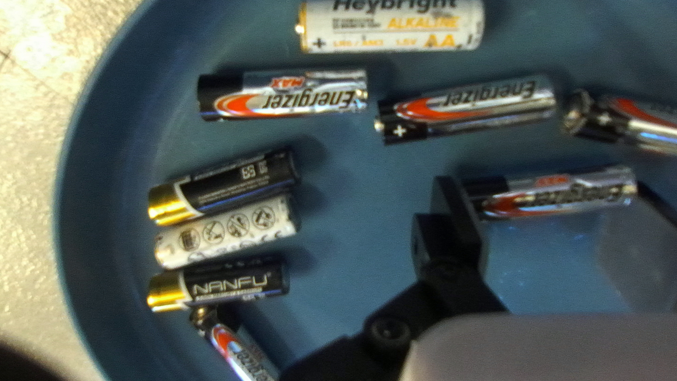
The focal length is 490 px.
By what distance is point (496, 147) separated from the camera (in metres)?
0.160

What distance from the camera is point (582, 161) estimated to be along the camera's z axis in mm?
163

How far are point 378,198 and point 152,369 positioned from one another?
11.3cm

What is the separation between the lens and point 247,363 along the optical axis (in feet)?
0.619

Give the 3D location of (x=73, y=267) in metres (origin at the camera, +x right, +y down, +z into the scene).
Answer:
(-0.087, 0.025, 0.160)

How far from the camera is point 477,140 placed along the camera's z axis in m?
0.159

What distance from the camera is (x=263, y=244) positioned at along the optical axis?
0.178 meters

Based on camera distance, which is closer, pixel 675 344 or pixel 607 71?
pixel 675 344

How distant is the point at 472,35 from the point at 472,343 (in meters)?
0.086

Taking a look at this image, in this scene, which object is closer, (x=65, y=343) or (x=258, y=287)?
(x=258, y=287)

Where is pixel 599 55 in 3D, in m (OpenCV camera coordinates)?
(0.076, -0.040, 0.146)

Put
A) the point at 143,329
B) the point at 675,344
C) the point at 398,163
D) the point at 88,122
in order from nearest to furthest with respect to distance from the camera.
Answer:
the point at 675,344
the point at 88,122
the point at 398,163
the point at 143,329

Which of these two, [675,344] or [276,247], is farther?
[276,247]

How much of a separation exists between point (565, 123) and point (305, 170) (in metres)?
0.082

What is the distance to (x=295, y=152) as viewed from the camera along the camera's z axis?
16.0cm

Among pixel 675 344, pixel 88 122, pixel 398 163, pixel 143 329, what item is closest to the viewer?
pixel 675 344

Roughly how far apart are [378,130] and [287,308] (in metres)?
0.085

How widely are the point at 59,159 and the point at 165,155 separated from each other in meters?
0.031

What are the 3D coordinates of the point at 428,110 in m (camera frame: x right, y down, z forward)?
(0.026, -0.023, 0.141)

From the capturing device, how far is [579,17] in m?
0.140

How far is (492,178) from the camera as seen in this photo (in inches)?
6.23

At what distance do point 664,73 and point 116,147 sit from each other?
0.167 metres

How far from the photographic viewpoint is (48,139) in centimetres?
16.2
